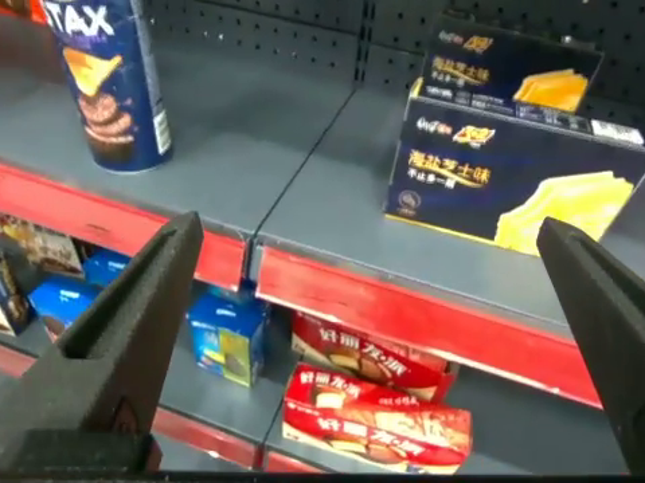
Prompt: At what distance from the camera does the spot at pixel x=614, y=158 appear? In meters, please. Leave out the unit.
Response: 0.289

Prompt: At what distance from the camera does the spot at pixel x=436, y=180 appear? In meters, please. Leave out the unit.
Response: 0.338

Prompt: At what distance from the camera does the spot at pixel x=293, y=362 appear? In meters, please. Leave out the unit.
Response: 0.732

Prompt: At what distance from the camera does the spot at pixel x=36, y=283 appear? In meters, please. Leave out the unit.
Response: 0.787

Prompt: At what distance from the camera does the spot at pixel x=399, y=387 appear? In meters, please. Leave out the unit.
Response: 0.673

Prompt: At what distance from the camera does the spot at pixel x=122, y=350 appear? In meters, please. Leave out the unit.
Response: 0.079

